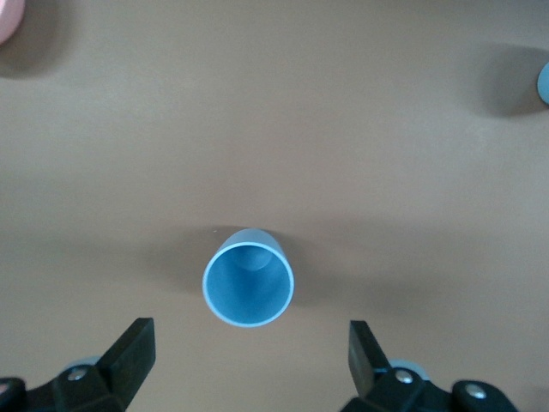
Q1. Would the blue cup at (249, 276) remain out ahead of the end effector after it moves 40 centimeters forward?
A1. No

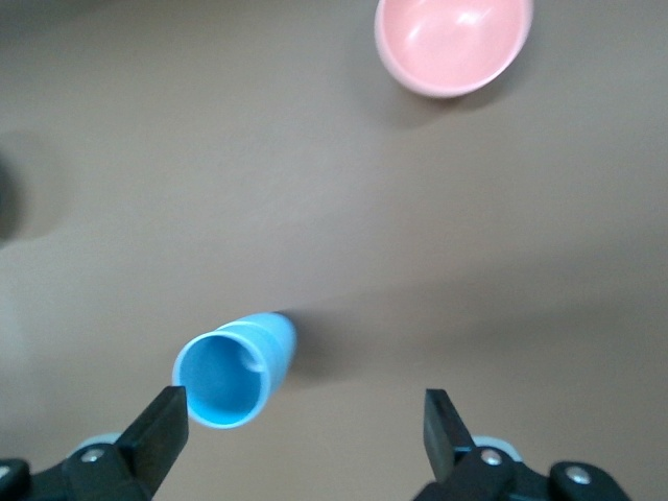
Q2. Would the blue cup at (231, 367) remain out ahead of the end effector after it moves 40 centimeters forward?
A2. No

